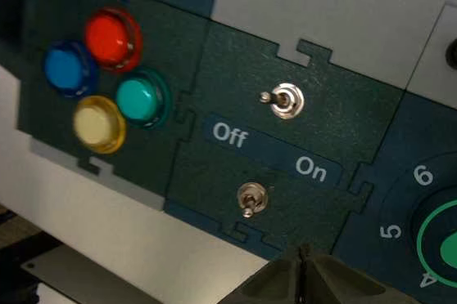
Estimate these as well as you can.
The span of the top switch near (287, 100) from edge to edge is 17mm.
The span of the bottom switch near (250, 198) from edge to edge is 17mm.
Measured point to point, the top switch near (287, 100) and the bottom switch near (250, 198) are 55mm apart.
